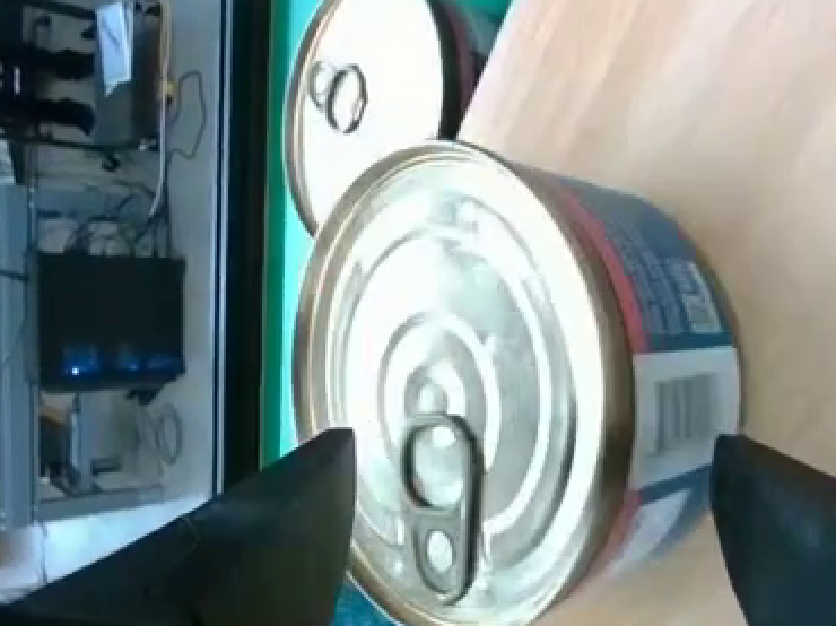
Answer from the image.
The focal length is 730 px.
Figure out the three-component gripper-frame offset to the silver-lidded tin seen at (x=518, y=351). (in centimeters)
left: 0.3 cm, up: 1.8 cm, forward: 0.3 cm
